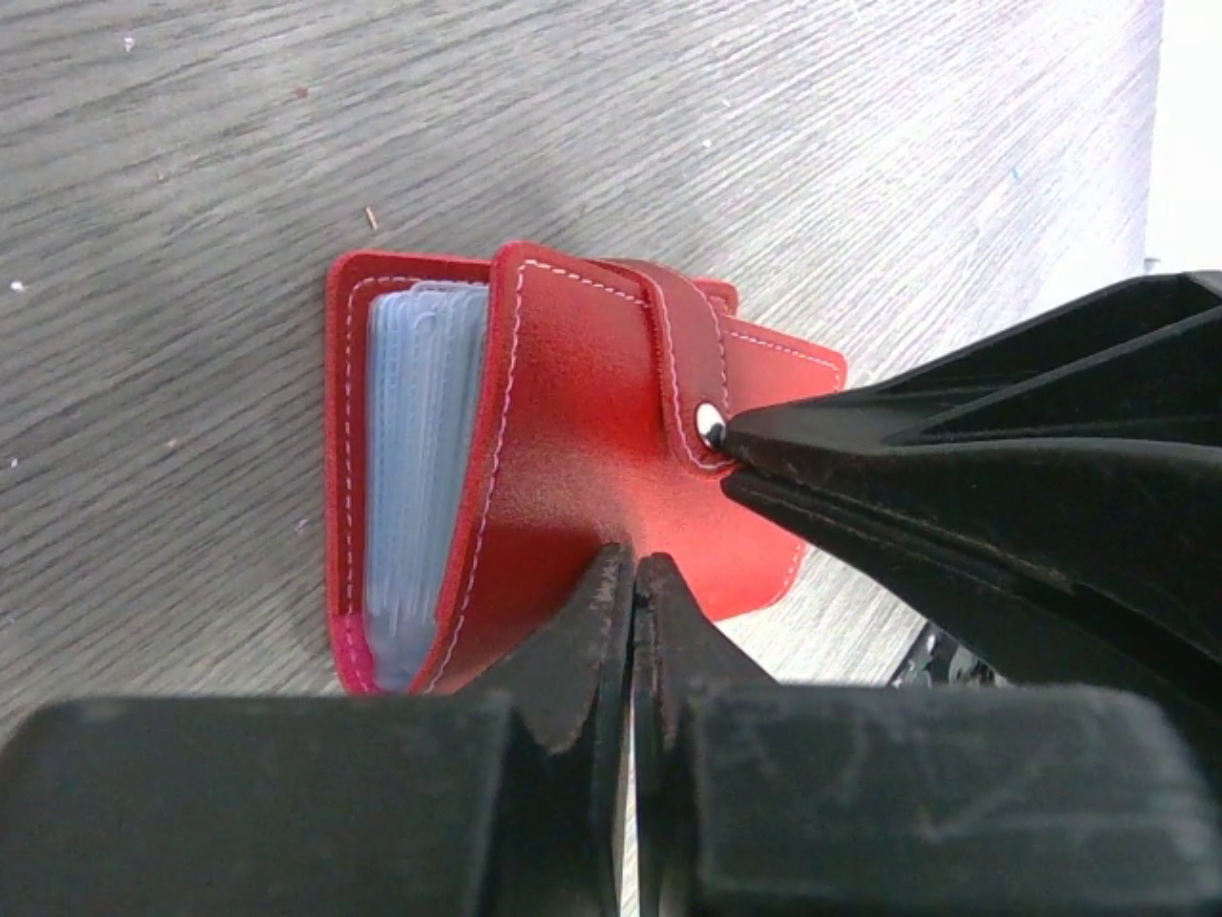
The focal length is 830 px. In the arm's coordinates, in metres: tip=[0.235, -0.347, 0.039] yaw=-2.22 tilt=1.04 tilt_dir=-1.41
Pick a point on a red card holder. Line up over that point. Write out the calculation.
Red card holder: at (621, 344)
Where the gripper would land: (627, 562)
Error right in the image ≈ -0.004 m
Error up in the image ≈ 0.038 m
Image right, in the arm's axes = (cos(yaw), sin(yaw)) = (cos(-2.22), sin(-2.22)) = (-0.605, -0.797)
Image up, in the arm's axes = (-sin(yaw), cos(yaw)) = (0.797, -0.605)
Move = error right × image right + error up × image up = -0.004 × (-0.605, -0.797) + 0.038 × (0.797, -0.605) = (0.033, -0.020) m
Target = tip + move = (0.235, -0.347) + (0.033, -0.020) = (0.268, -0.367) m
Length of the move = √(0.033² + (-0.020)²) = 0.039 m
Lined up before moving (within 0.02 m)? 0.039 ≥ 0.02, so no
